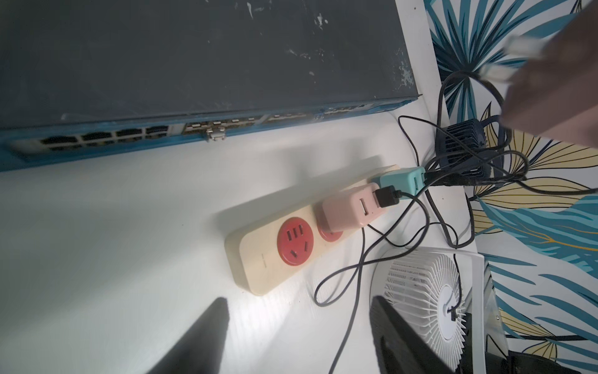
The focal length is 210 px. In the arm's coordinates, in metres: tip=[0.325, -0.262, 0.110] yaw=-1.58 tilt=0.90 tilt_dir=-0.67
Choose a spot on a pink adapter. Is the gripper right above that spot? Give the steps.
Pink adapter: at (349, 207)
Where the gripper would land: (235, 277)
Offset right in the image: about 0.064 m
Offset up in the image: about 0.047 m
Image right, in the arm's axes = (cos(yaw), sin(yaw)) = (cos(-1.58), sin(-1.58)) = (-0.009, -1.000)
Image up, in the arm's axes = (-sin(yaw), cos(yaw)) = (1.000, -0.009)
Move = offset right * image right + offset up * image up = 0.064 * (-0.009, -1.000) + 0.047 * (1.000, -0.009) = (0.046, -0.064) m
New position = tip + move = (0.325, -0.262) + (0.046, -0.064) = (0.371, -0.326) m
Distance to move = sqrt(0.046^2 + (-0.064)^2) = 0.079 m
Lined up (within 0.02 m)? 0.079 >= 0.02, so no
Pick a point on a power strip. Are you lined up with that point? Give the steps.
Power strip: at (255, 259)
Where the gripper would land: (235, 277)
Offset right in the image: about 0.011 m
Offset up in the image: about 0.012 m
Image right, in the arm's axes = (cos(yaw), sin(yaw)) = (cos(-1.58), sin(-1.58)) = (-0.009, -1.000)
Image up, in the arm's axes = (-sin(yaw), cos(yaw)) = (1.000, -0.009)
Move = offset right * image right + offset up * image up = 0.011 * (-0.009, -1.000) + 0.012 * (1.000, -0.009) = (0.012, -0.011) m
New position = tip + move = (0.325, -0.262) + (0.012, -0.011) = (0.337, -0.273) m
Distance to move = sqrt(0.012^2 + (-0.011)^2) = 0.016 m
Lined up (within 0.02 m)? 0.016 < 0.02, so yes
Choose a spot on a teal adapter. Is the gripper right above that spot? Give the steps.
Teal adapter: at (401, 179)
Where the gripper would land: (235, 277)
Offset right in the image: about 0.145 m
Offset up in the image: about 0.078 m
Image right, in the arm's axes = (cos(yaw), sin(yaw)) = (cos(-1.58), sin(-1.58)) = (-0.009, -1.000)
Image up, in the arm's axes = (-sin(yaw), cos(yaw)) = (1.000, -0.009)
Move = offset right * image right + offset up * image up = 0.145 * (-0.009, -1.000) + 0.078 * (1.000, -0.009) = (0.077, -0.146) m
New position = tip + move = (0.325, -0.262) + (0.077, -0.146) = (0.402, -0.408) m
Distance to move = sqrt(0.077^2 + (-0.146)^2) = 0.165 m
Lined up (within 0.02 m)? 0.165 >= 0.02, so no
